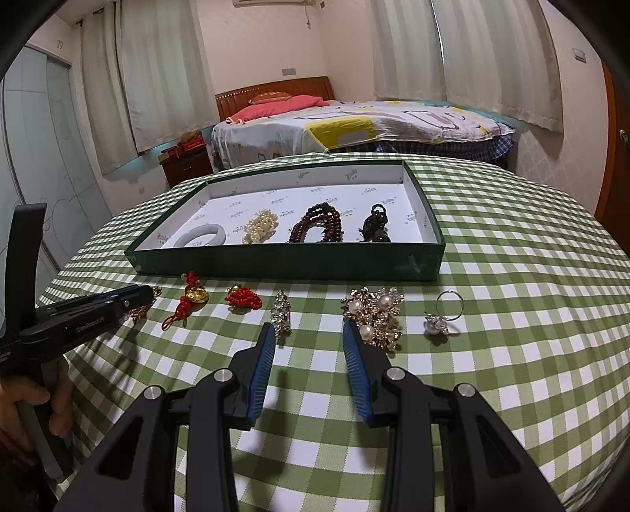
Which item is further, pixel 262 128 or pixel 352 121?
pixel 262 128

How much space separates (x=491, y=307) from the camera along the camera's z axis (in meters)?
0.136

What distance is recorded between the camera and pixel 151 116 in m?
1.607

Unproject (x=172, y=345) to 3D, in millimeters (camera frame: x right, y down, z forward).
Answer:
(-104, 58, 159)

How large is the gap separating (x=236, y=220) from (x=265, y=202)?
0.053 meters

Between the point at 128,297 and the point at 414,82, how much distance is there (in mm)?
2100

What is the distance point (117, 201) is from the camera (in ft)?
6.258

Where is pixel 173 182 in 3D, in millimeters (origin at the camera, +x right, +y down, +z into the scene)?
(-1230, -808, 1870)

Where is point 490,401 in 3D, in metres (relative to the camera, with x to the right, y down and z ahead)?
(0.101, 0.073, 0.089)

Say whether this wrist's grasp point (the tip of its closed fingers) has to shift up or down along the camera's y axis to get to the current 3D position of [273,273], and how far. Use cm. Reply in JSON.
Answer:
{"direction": "up", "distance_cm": 3.4}

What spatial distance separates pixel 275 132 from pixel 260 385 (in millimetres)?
803

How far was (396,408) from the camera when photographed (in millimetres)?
64

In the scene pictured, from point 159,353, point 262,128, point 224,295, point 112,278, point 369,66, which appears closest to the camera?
point 159,353

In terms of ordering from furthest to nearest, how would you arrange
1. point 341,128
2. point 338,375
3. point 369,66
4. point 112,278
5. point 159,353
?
1. point 369,66
2. point 341,128
3. point 112,278
4. point 159,353
5. point 338,375

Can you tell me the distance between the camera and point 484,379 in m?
0.100

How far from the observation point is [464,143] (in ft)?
2.558

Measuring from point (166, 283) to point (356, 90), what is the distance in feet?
8.830

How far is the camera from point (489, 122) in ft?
2.890

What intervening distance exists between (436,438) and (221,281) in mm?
203

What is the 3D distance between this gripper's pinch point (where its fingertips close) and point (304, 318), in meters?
0.035

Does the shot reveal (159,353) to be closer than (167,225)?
Yes

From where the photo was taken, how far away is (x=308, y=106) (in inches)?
74.31

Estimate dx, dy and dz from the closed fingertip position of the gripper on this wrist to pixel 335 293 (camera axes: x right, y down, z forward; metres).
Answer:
(0.020, -0.019, 0.048)

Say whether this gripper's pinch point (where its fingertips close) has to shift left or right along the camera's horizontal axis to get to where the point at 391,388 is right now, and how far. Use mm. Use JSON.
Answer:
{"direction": "right", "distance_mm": 27}

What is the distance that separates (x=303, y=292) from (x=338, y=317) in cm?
3.7

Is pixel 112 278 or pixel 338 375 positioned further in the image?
pixel 112 278

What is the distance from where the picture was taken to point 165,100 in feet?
5.243
